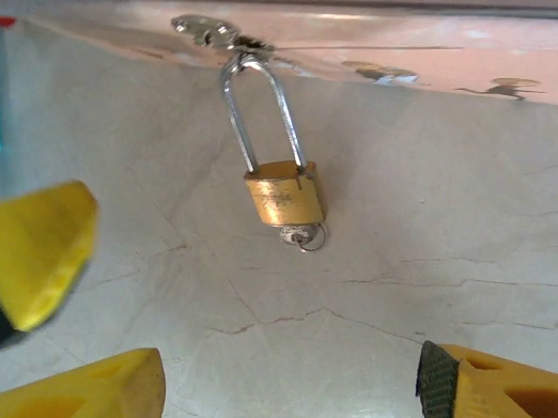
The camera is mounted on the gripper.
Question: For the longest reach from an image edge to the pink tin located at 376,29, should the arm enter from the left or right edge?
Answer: left

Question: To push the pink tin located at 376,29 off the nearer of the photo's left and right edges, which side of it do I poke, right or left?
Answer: left

